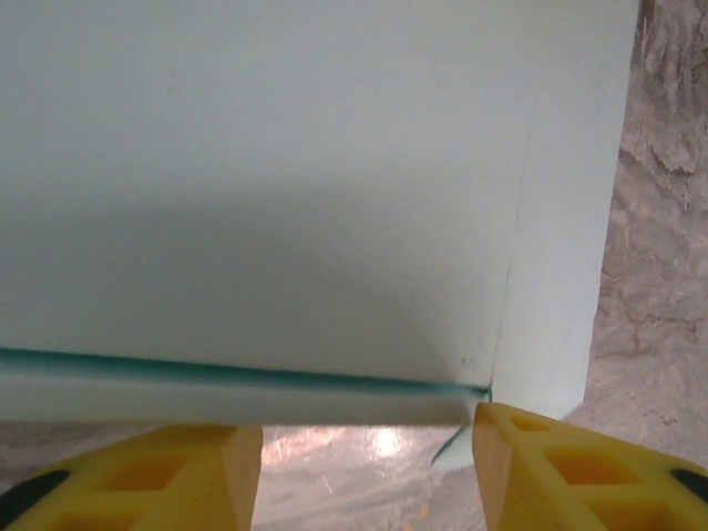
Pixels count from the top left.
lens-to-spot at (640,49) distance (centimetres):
19.0
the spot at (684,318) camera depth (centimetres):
21.6
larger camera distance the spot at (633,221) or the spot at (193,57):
spot at (633,221)
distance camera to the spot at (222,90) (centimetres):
7.0
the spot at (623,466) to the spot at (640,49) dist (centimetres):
19.9
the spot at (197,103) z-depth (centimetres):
6.9
